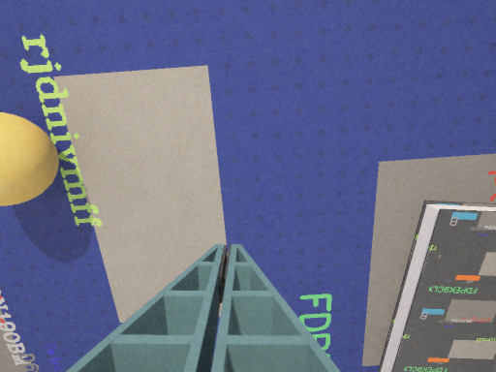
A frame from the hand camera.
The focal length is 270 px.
- how far is the spot at x=82, y=262 in front of gripper along the direction its pointing
No need to be exact. Write numbers in words.
- Three centimetres
- Moving forward 1 centimetre along where it's aimed, does the hand stay short of the book at x=447, y=294? (yes/no)
- Yes
- After going 2.1 centimetres forward, am I still short of the spot at x=156, y=41? (yes/no)
- Yes
- sideways and vertical correction to aim the gripper at the ball at x=24, y=160? No need to be exact. Write numbers in words.
- Nine centimetres to the left / four centimetres up
- What lateral and vertical jog brings the TCP onto the line toward the book at x=447, y=294? No need to be exact. Write numbers in words.
- Thirteen centimetres to the right / four centimetres down
- Is the spot at x=82, y=262 on the left or right of the gripper as seen in the photo?
- Left
- After going 2 centimetres forward, am I still short of the spot at x=48, y=358? (yes/no)
- Yes
